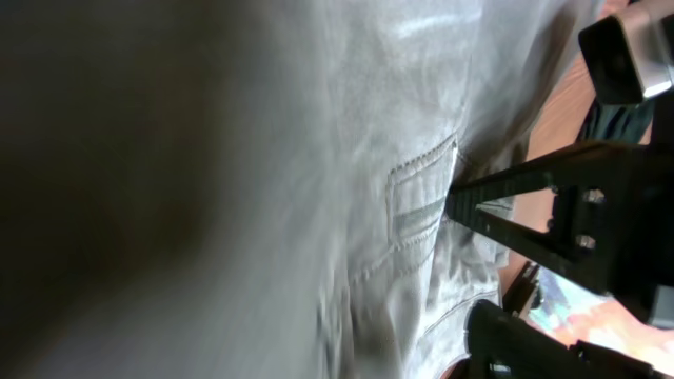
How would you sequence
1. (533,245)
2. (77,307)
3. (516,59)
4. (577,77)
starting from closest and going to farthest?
(77,307) → (533,245) → (516,59) → (577,77)

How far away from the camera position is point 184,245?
0.284ft

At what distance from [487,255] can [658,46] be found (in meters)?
0.137

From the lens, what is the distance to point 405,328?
0.619 feet

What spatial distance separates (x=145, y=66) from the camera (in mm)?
70

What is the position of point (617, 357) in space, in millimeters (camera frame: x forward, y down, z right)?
(352, 173, 290)

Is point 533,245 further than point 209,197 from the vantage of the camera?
Yes

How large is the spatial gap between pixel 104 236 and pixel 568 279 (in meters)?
0.183

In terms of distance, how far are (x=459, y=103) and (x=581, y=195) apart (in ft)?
0.232

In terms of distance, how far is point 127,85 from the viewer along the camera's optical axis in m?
0.068

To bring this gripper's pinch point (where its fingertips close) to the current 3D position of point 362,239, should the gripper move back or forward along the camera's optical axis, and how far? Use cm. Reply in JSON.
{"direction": "forward", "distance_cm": 5.8}

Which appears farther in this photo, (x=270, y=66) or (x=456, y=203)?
(x=456, y=203)

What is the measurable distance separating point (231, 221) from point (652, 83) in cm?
18.3

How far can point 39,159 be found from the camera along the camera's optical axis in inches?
2.41

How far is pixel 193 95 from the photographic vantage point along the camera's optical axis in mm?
78

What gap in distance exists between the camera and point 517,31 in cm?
19.2

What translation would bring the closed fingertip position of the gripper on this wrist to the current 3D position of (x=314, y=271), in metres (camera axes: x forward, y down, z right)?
(0.038, -0.002, -0.008)

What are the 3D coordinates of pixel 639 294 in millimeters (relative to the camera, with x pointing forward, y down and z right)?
(142, 44, 126)

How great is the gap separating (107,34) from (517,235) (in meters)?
0.177

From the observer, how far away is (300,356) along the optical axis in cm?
14.3

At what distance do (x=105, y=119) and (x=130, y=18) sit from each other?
0.065ft

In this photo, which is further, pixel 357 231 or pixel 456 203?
pixel 456 203

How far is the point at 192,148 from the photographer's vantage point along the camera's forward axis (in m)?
0.082

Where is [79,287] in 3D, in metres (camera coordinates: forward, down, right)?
(0.071, 0.020, -0.054)

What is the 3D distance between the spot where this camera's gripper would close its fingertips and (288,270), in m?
0.030

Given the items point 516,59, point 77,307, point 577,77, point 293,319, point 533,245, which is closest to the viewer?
point 77,307

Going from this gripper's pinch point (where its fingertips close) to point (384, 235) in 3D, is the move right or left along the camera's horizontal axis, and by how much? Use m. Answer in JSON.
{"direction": "right", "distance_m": 0.023}
